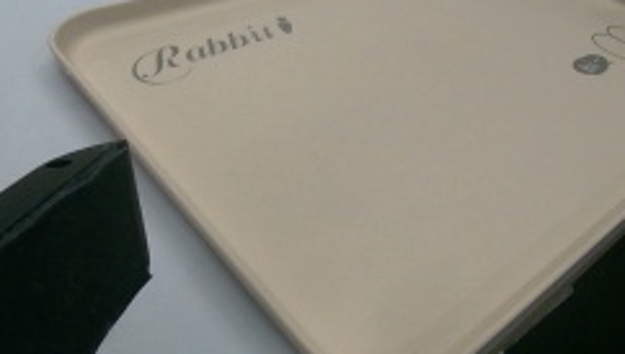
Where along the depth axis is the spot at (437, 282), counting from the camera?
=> 20.3 cm
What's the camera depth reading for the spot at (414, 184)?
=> 24.1 cm
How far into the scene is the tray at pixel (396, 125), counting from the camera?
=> 27.1 cm
